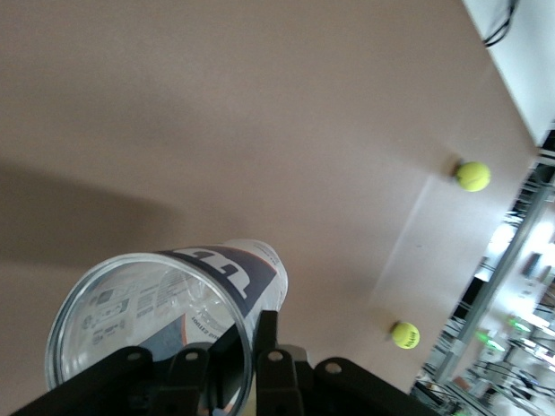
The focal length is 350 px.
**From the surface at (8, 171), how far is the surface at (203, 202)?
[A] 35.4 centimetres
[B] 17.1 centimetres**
B

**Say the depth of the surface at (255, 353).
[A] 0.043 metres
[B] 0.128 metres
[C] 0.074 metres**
B

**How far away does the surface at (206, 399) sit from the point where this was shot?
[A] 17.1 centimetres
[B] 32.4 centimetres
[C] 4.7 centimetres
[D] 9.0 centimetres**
D

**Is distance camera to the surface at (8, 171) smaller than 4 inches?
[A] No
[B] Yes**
A

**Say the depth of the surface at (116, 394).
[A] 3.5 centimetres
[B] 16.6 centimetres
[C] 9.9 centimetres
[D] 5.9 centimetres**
C

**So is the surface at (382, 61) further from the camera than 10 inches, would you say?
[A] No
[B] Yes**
B

